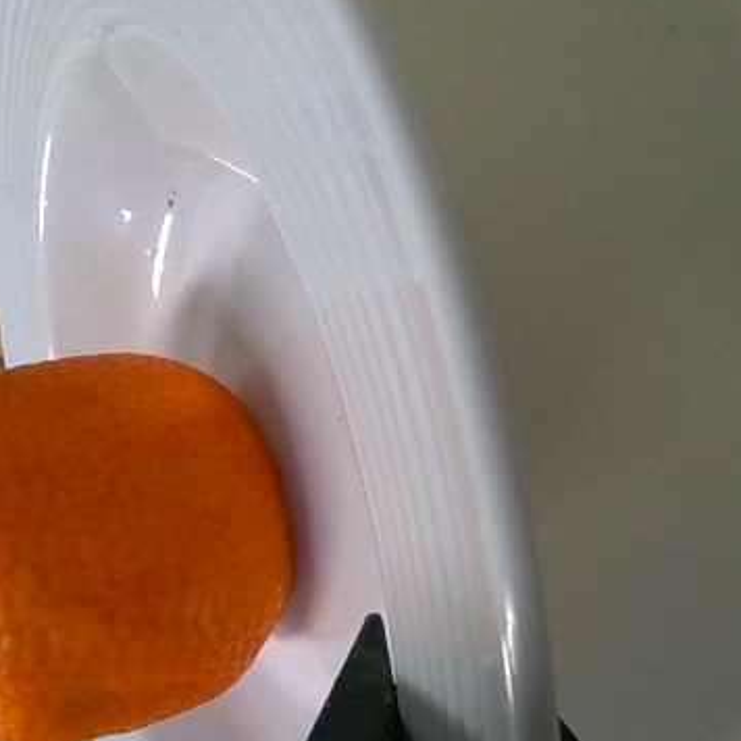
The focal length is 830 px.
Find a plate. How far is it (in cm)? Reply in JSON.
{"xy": [213, 200], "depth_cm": 15.4}
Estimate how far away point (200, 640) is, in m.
0.135
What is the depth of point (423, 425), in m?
0.064
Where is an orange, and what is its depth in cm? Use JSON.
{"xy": [88, 529], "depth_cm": 12.5}
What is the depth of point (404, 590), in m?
0.073
